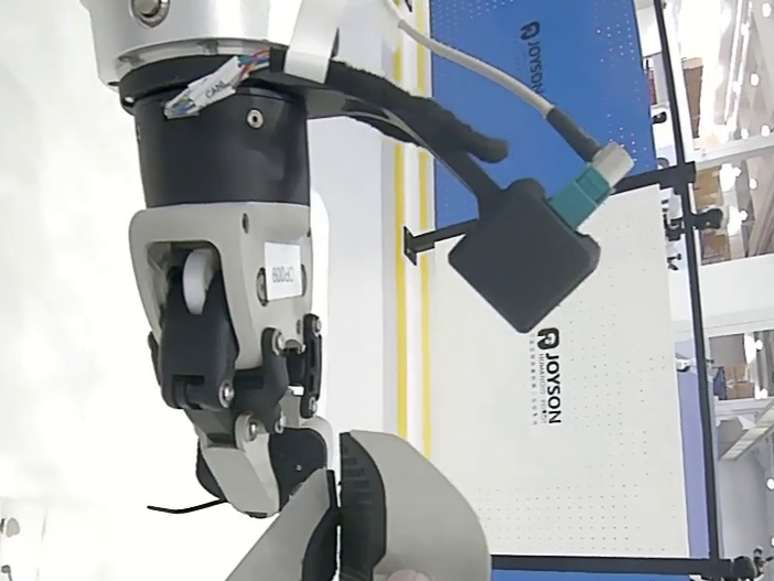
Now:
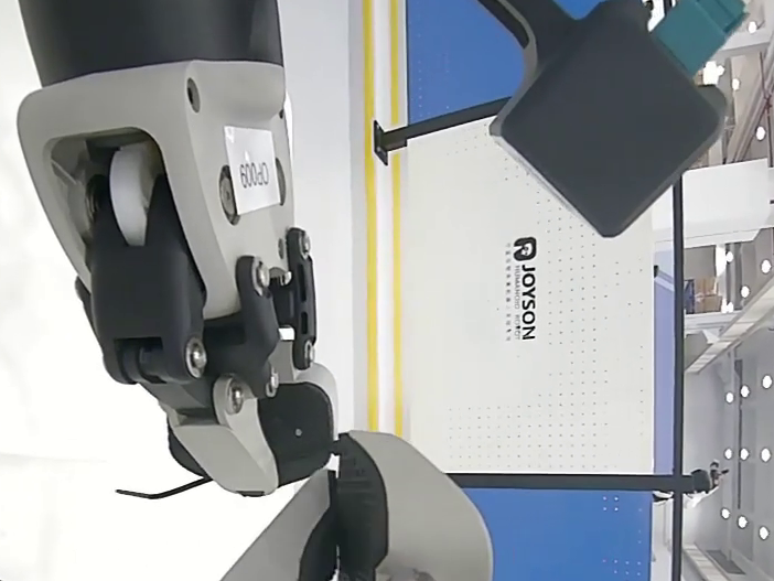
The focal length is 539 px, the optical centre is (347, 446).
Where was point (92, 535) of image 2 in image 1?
out of view
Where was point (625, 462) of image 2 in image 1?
[659, 545]
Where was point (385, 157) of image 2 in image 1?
[414, 257]
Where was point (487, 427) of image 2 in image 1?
[516, 510]
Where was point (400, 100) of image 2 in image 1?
[428, 210]
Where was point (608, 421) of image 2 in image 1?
[639, 503]
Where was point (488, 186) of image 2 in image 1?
hidden
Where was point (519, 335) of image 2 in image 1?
[546, 419]
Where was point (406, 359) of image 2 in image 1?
[434, 442]
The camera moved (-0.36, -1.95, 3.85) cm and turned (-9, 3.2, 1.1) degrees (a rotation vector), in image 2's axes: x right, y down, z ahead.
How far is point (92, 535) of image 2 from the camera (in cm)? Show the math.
Match in image 1: out of view, so can't triangulate
Estimated depth ~ 36.5 cm
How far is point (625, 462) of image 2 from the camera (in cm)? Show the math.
Match in image 1: (659, 545)
Lens distortion: too large to triangulate
Estimated depth ~ 175.2 cm
